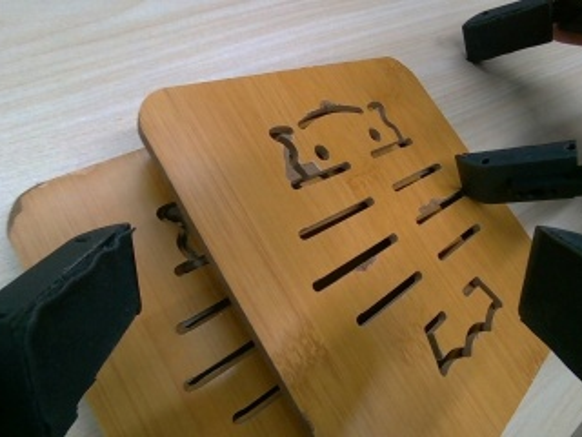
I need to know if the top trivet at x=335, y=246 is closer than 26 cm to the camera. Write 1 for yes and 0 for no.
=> 1
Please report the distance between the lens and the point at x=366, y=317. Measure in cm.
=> 11.8
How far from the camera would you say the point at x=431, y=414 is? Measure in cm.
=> 11.3
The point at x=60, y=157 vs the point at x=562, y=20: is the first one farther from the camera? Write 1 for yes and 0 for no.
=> 0
